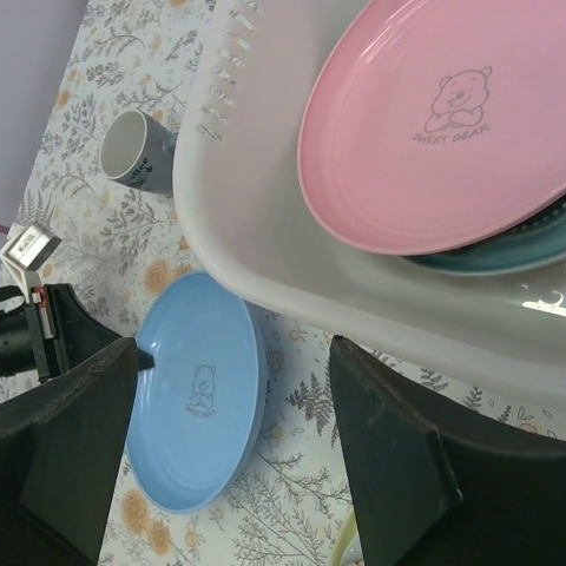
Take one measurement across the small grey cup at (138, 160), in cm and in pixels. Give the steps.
True size ≈ 6.3 cm
Edge pixels: (131, 186), (151, 118)
Size in pixels = √((151 - 131)² + (186 - 118)²) = 71 px
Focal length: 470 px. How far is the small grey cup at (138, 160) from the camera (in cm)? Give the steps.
Depth = focal length · true size / size in pixels = 470 · 6.3 / 71 = 41.7 cm
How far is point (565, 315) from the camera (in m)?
0.263
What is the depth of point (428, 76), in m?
0.269
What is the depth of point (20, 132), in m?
0.741
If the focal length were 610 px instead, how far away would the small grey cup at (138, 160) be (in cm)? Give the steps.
Depth = focal length · true size / size in pixels = 610 · 6.3 / 71 = 54.1 cm
